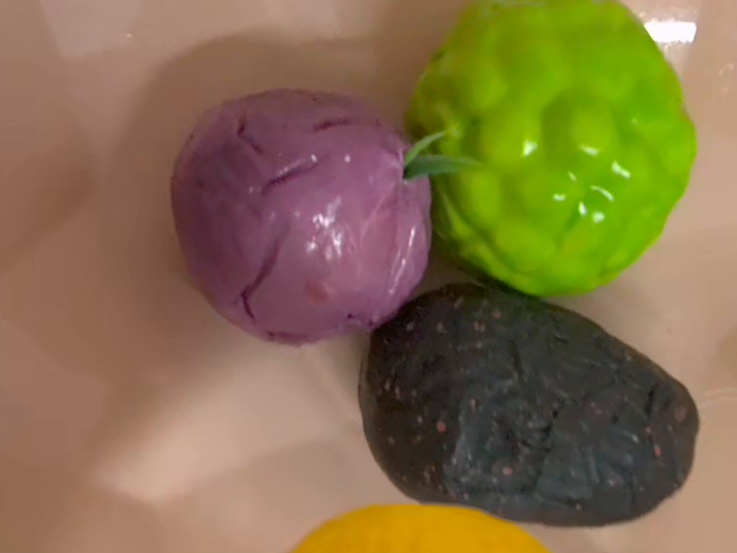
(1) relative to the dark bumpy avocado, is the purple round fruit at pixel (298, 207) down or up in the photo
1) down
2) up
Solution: 2
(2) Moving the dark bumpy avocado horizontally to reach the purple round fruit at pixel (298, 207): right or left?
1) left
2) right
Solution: 1
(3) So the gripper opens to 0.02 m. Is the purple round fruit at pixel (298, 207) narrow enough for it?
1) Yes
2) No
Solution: 2
